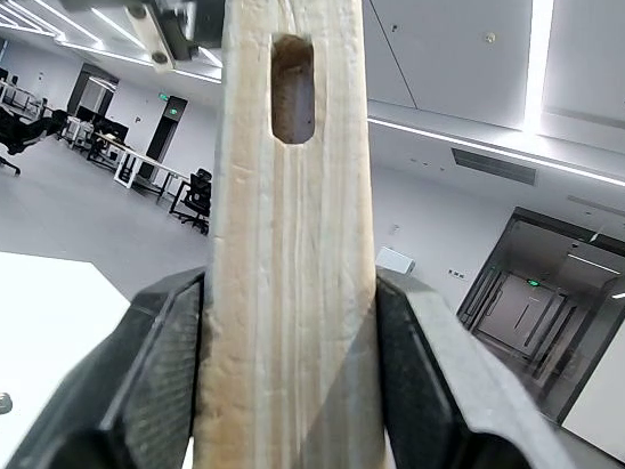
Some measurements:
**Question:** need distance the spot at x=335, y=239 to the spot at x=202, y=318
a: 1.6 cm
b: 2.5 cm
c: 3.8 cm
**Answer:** c

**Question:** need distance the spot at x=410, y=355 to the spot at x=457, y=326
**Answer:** 1.1 cm

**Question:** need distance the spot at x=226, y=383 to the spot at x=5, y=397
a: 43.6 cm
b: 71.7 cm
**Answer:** a

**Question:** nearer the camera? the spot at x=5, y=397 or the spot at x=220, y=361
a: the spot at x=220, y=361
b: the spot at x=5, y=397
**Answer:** a

